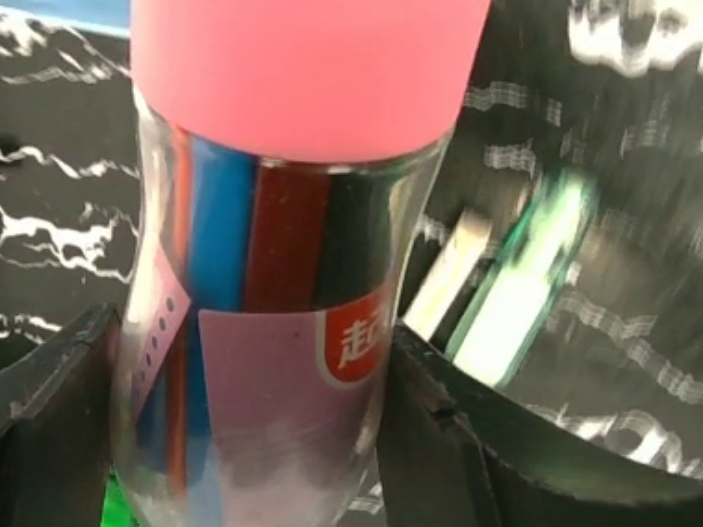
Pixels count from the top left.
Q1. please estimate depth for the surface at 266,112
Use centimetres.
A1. 7.5 cm

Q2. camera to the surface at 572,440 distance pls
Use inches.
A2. 3.5 in

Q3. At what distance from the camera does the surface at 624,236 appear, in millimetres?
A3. 274 mm

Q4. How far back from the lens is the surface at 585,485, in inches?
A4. 2.6 in

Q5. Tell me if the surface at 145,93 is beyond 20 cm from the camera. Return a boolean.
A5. False

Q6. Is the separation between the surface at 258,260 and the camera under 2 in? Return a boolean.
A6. False

